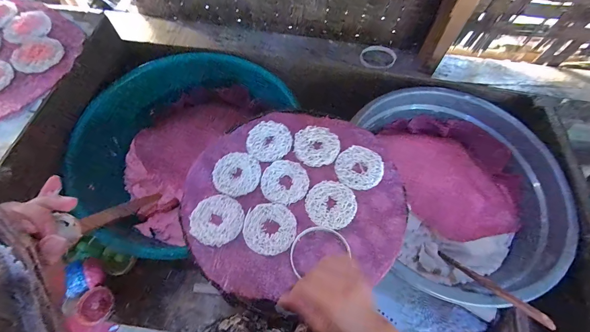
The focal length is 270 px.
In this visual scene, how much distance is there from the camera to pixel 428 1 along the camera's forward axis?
615 millimetres

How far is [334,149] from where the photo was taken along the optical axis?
19.35 inches

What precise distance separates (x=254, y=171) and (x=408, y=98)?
1.186 ft

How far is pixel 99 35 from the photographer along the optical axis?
20.92 inches

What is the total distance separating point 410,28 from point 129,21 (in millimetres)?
761

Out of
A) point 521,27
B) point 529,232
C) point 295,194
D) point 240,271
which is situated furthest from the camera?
point 521,27

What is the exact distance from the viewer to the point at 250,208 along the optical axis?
1.451 ft

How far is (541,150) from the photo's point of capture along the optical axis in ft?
1.71

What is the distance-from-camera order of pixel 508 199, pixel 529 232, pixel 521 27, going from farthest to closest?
pixel 521 27
pixel 508 199
pixel 529 232

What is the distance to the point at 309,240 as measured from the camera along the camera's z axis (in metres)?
0.42

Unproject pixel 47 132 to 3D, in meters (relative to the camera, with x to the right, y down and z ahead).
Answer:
(-0.416, -0.056, 0.458)

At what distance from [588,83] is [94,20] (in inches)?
47.11

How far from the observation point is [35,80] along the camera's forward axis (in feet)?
1.54

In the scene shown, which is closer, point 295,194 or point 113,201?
point 295,194

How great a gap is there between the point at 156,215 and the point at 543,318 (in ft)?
2.08

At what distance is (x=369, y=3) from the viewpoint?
2.149ft

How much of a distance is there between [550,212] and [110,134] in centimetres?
85.9

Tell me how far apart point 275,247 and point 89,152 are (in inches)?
16.06

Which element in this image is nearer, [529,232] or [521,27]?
[529,232]

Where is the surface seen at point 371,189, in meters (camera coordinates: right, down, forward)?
(0.128, 0.040, 0.455)

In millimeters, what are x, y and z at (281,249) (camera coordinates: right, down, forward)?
(-20, 127, 412)

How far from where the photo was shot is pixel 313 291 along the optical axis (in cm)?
31.2
